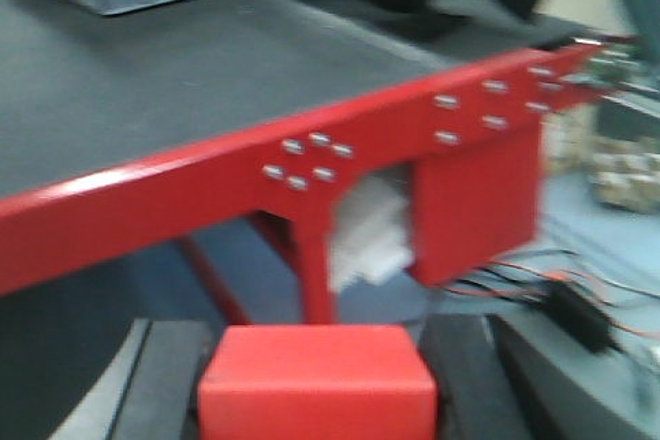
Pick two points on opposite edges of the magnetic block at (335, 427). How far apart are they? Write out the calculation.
Actual span ≈ 3.3 cm
Endpoints: (200, 427), (435, 427)
Apparent span = 435 - 200 = 235 px
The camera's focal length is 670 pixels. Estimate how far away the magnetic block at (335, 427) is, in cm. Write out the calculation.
Distance = focal length × actual span / apparent span = 670 × 3.3 / 235 = 9.4 cm
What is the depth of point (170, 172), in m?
0.791
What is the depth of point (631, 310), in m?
1.629
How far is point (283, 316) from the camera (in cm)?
175.4
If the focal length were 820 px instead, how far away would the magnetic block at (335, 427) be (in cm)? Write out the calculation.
Distance = focal length × actual span / apparent span = 820 × 3.3 / 235 = 11.5 cm
